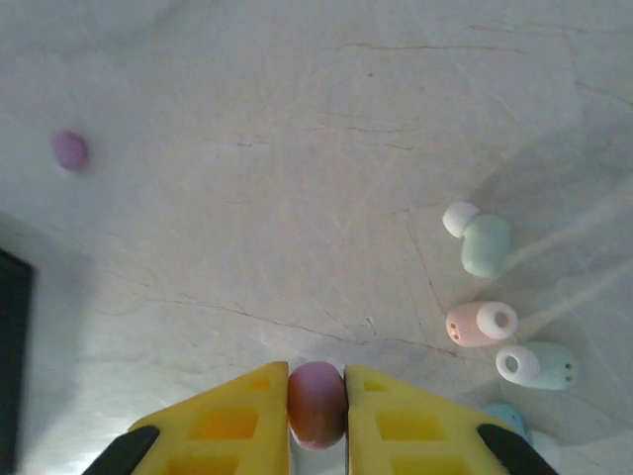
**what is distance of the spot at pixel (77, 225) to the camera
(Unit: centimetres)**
about 23.6 cm

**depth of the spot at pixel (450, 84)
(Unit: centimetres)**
about 13.9 cm

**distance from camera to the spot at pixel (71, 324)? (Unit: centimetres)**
about 25.0 cm

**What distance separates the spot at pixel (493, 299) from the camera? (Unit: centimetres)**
about 14.1 cm

